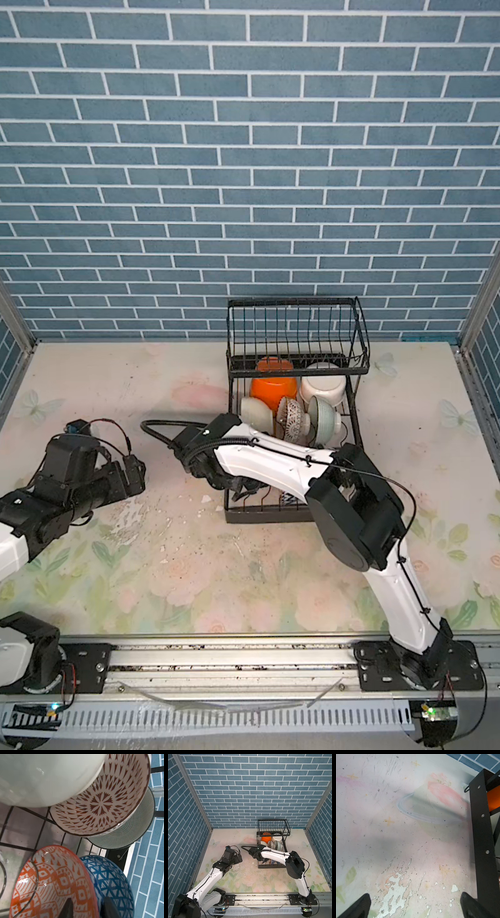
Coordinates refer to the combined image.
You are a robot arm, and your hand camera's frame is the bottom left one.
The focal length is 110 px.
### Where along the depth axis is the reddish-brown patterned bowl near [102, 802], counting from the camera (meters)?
0.161 meters

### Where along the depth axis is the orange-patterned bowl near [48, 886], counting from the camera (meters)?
0.137 meters

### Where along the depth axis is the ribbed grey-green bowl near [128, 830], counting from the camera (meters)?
0.171 meters

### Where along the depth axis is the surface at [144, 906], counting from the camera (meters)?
0.482 meters

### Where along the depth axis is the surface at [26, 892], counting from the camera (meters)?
0.138 meters

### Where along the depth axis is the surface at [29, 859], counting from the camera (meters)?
0.146 meters

